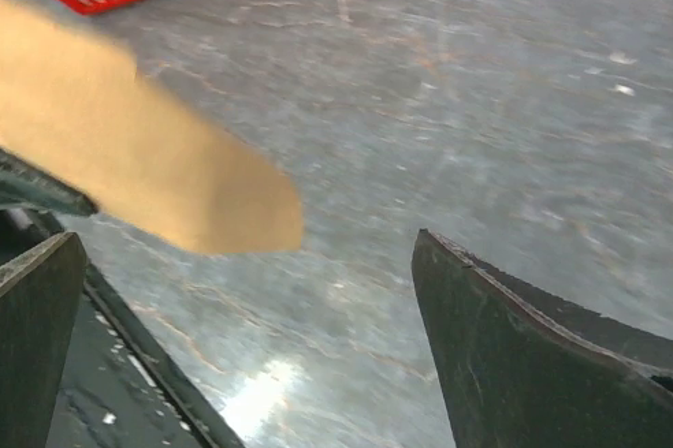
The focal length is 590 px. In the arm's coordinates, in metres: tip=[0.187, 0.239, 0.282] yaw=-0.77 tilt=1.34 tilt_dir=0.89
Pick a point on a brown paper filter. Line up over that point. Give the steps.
Brown paper filter: at (62, 101)
Going straight down, the gripper lands at: (399, 368)
Offset right in the picture ~ -0.041 m
Offset up in the picture ~ 0.038 m
Picture right, in the arm's axes = (cos(yaw), sin(yaw)) = (cos(-0.77), sin(-0.77)) = (0.718, -0.696)
Picture up, in the arm's axes = (-sin(yaw), cos(yaw)) = (0.696, 0.718)
Move = offset right * picture right + offset up * picture up = -0.041 * (0.718, -0.696) + 0.038 * (0.696, 0.718) = (-0.003, 0.056) m
New position = tip + move = (0.187, 0.239) + (-0.003, 0.056) = (0.184, 0.295) m
Length of the move = sqrt((-0.003)**2 + 0.056**2) = 0.056 m
Lined up before the move (within 0.02 m)? 0.056 >= 0.02, so no
